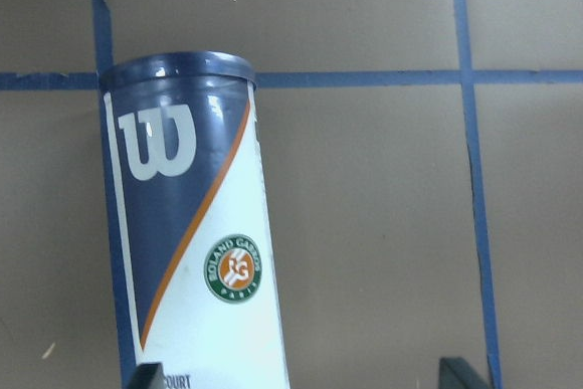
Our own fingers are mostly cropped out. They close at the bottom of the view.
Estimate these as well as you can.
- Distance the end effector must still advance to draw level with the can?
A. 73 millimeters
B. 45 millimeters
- B.
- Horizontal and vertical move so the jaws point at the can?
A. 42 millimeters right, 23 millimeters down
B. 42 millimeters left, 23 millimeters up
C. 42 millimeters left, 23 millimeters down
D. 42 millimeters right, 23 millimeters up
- B.
